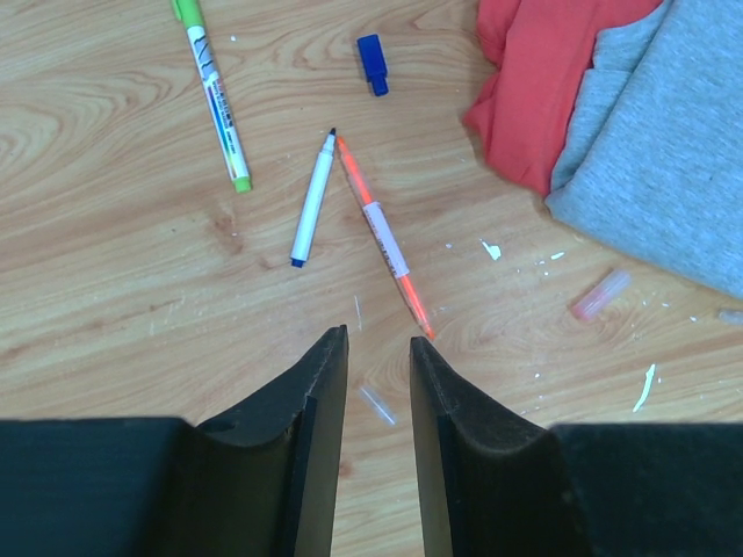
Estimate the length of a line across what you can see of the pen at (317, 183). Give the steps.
Physical size ≈ 8.6 cm
Endpoints: (296, 266), (332, 128)
Size in pixels = √((332 − 296)² + (266 − 128)²) = 143 px
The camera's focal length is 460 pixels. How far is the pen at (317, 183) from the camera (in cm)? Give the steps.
Depth = focal length × physical size ÷ size in pixels = 460 × 8.6 ÷ 143 = 27.7 cm
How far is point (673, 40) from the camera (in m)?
0.24
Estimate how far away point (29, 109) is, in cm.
27.5
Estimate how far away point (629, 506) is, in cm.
3.0
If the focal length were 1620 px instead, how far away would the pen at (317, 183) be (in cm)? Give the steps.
Depth = focal length × physical size ÷ size in pixels = 1620 × 8.6 ÷ 143 = 97.4 cm
